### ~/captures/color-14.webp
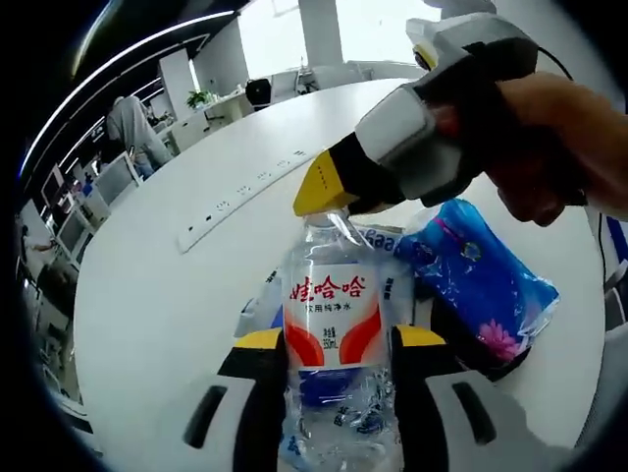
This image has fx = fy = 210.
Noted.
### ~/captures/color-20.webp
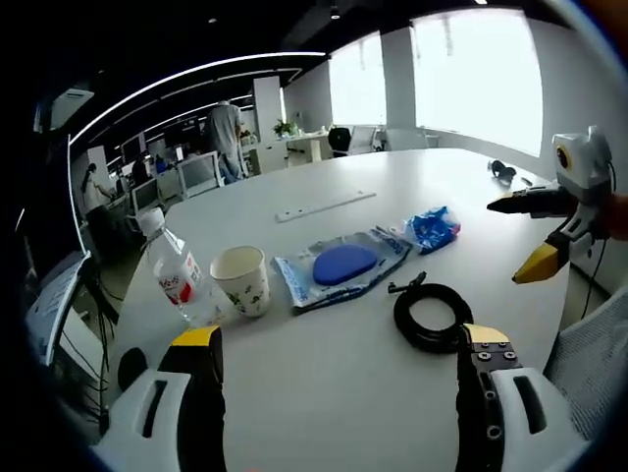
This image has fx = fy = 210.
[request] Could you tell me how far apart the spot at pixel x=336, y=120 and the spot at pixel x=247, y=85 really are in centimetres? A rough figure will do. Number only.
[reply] 298
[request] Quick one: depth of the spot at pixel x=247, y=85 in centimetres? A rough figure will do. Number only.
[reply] 418
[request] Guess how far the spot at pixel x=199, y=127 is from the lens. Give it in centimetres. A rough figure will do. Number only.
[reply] 234
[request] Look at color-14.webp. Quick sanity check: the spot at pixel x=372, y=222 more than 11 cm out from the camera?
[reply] yes
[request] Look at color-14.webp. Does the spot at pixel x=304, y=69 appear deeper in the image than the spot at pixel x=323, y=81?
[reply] yes
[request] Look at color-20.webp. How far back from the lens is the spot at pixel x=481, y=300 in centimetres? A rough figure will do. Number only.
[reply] 24
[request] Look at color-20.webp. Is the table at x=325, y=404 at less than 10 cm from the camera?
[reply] no
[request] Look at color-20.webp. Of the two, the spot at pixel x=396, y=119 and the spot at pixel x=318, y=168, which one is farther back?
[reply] spot at pixel x=396, y=119
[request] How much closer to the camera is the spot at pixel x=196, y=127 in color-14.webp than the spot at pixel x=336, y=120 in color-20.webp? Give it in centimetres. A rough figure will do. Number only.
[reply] 194
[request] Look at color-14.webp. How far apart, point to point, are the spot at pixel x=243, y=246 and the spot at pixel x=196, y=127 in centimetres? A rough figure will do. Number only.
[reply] 293
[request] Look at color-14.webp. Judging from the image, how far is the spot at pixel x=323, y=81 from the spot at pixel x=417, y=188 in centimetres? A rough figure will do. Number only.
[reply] 140
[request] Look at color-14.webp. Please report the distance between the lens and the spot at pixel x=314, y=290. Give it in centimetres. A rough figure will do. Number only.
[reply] 9
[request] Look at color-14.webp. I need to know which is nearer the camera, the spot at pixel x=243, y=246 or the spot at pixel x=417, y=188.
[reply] spot at pixel x=417, y=188
